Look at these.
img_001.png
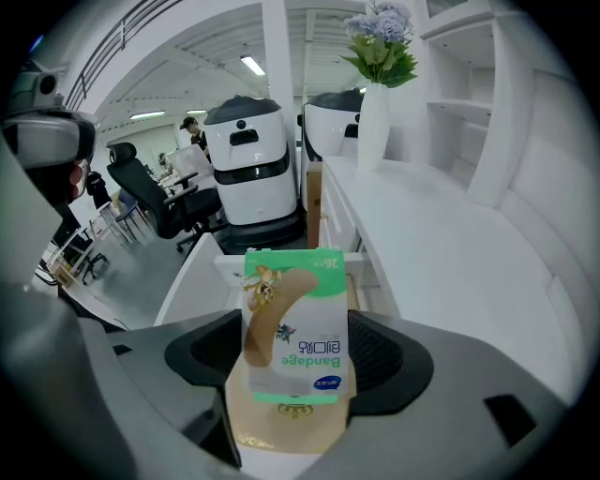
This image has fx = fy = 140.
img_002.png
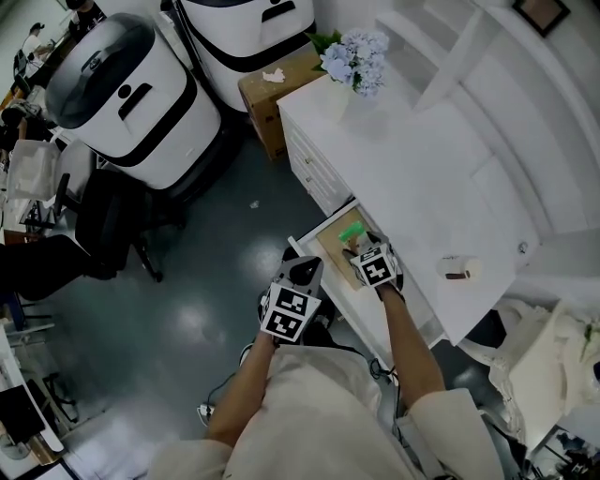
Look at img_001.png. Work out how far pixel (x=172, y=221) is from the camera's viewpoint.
Maybe 819 millimetres.

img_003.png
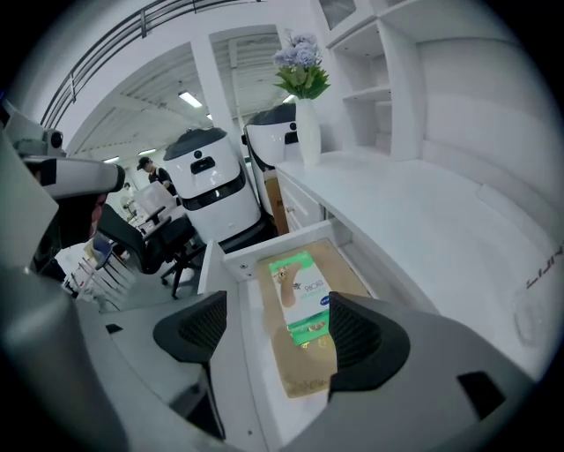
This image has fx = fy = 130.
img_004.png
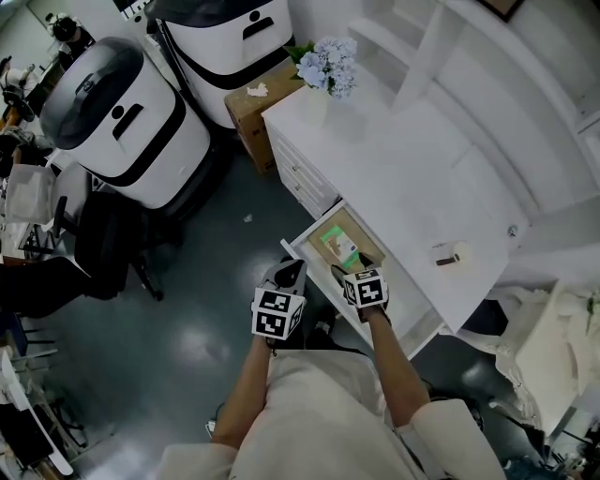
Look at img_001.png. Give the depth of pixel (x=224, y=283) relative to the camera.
The depth is 229 millimetres.

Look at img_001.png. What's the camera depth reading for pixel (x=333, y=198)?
I'd estimate 325 millimetres.

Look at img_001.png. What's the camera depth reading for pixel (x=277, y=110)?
Approximately 672 millimetres.

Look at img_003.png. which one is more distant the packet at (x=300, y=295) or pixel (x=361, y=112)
Farther: pixel (x=361, y=112)

